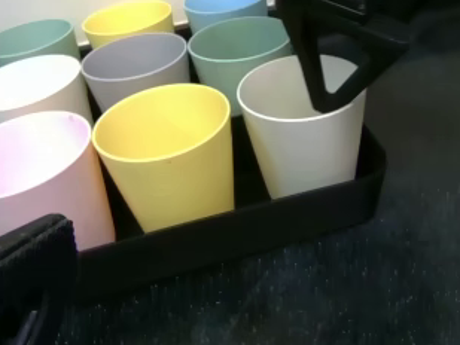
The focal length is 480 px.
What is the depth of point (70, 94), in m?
0.328
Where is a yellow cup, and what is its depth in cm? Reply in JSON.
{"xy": [163, 131], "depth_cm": 29.4}
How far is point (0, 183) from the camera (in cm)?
27.0
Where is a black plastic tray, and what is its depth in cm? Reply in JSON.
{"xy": [268, 223], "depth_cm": 27.2}
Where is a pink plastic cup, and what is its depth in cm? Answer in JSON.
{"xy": [30, 150], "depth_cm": 28.3}
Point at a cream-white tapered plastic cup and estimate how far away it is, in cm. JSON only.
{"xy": [305, 140], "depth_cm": 25.8}
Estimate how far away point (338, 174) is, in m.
0.279
